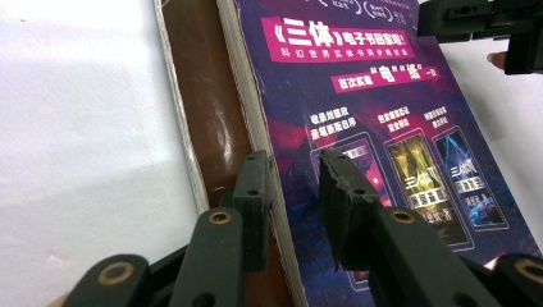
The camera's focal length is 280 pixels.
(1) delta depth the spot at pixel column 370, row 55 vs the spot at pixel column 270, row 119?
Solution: Roughly 67 mm
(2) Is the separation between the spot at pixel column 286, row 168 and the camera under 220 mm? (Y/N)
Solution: Y
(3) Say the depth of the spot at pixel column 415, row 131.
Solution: Roughly 169 mm
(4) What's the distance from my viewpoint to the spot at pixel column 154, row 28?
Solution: Roughly 124 mm
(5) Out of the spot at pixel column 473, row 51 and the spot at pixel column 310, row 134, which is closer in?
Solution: The spot at pixel column 310, row 134
